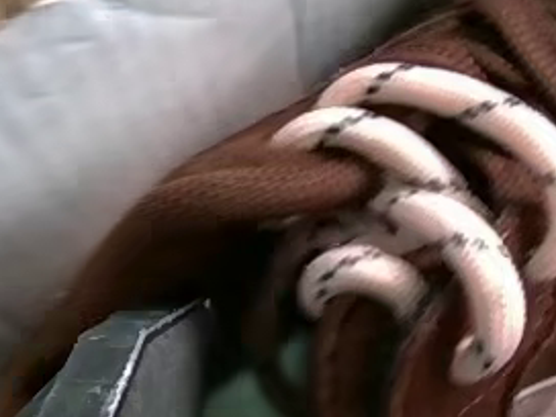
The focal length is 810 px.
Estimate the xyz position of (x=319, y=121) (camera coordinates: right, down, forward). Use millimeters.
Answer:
(6, -11, 104)

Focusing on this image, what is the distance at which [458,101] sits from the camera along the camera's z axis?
0.10 metres

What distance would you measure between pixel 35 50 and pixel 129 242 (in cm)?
2.5

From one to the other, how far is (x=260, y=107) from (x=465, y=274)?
0.05 meters

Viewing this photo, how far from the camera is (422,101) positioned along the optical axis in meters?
0.10

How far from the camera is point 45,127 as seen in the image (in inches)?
3.87

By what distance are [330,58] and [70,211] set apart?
50mm

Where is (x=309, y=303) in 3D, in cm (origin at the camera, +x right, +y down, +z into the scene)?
(0.4, 1.2, 10.3)

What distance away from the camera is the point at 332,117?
0.10 meters

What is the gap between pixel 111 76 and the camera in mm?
101

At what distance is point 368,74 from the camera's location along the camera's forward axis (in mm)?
109

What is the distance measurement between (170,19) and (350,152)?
27mm

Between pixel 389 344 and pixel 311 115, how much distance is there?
0.03 metres

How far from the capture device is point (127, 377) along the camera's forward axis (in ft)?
0.25

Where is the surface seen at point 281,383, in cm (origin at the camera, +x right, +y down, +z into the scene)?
(0.0, 2.3, 10.4)

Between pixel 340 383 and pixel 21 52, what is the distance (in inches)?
2.03

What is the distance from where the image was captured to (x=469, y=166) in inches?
4.03

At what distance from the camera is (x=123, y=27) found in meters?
0.10
